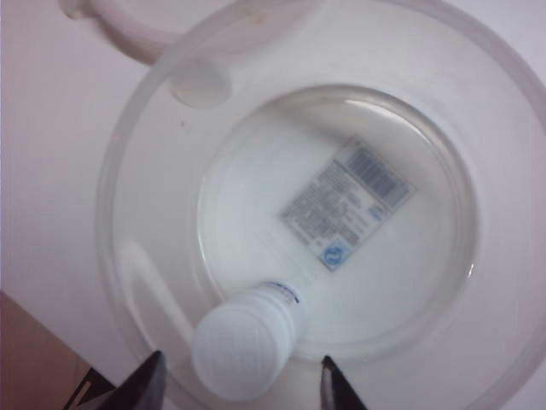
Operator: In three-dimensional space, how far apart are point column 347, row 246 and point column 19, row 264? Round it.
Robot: Approximately 20 centimetres
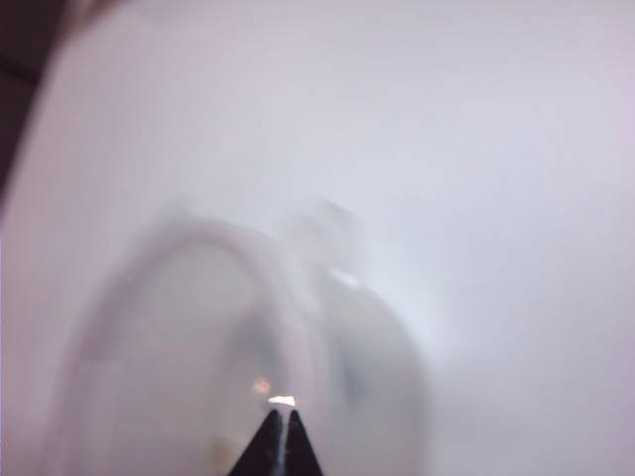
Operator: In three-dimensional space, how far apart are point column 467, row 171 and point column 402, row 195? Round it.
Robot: Approximately 4 centimetres
